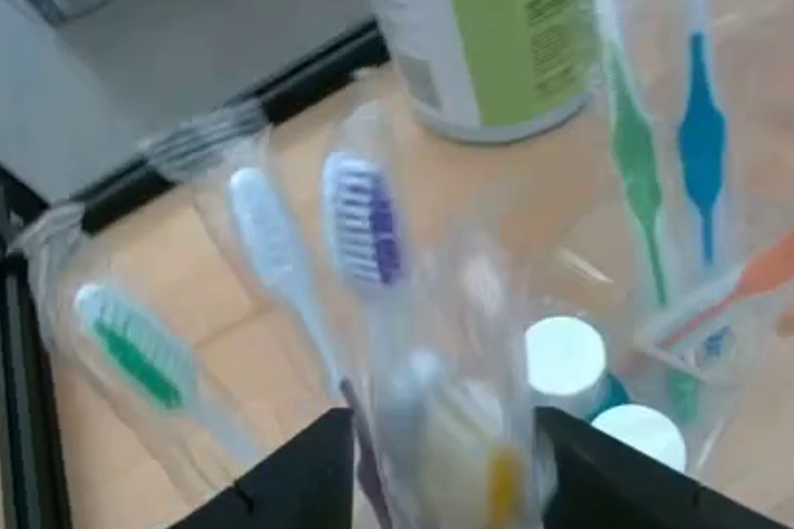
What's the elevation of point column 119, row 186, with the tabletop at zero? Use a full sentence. Point column 119, row 186 is 17 millimeters above the tabletop.
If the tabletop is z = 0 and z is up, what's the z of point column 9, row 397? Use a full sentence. Point column 9, row 397 is 17 millimeters above the tabletop.
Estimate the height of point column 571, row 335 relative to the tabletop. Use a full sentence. Point column 571, row 335 is 96 millimeters above the tabletop.
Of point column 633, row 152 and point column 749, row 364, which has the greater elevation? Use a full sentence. The one that's higher is point column 633, row 152.
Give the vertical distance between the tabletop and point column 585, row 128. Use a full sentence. Measured up from the tabletop, point column 585, row 128 is at 0 millimeters.
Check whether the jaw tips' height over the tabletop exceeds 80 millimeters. Yep
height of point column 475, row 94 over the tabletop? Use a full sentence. Measured up from the tabletop, point column 475, row 94 is at 36 millimeters.
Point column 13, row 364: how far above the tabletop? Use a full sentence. Measured up from the tabletop, point column 13, row 364 is at 17 millimeters.
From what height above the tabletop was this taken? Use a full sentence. The lens's height over the tabletop is 249 millimeters.
